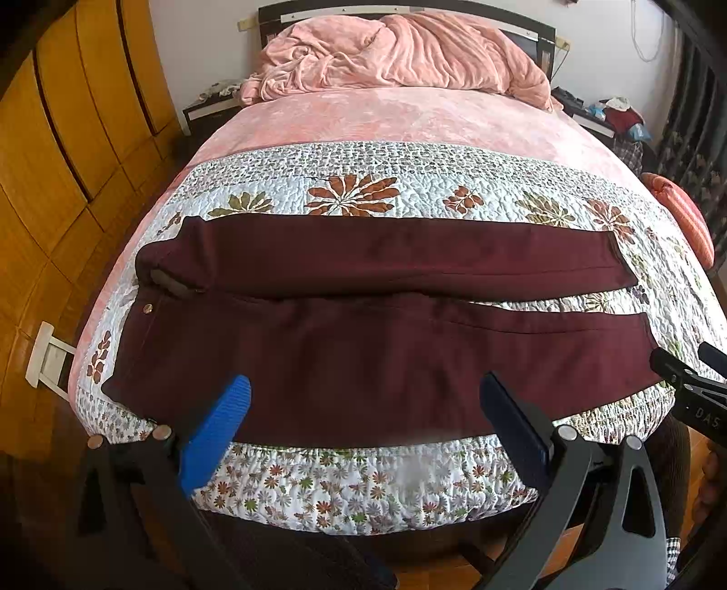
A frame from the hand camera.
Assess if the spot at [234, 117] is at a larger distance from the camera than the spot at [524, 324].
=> yes
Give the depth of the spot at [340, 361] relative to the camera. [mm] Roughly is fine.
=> 301
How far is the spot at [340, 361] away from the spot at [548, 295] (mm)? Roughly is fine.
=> 309
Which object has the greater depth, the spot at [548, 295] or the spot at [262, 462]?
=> spot at [548, 295]
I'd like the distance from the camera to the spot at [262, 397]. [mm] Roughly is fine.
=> 278
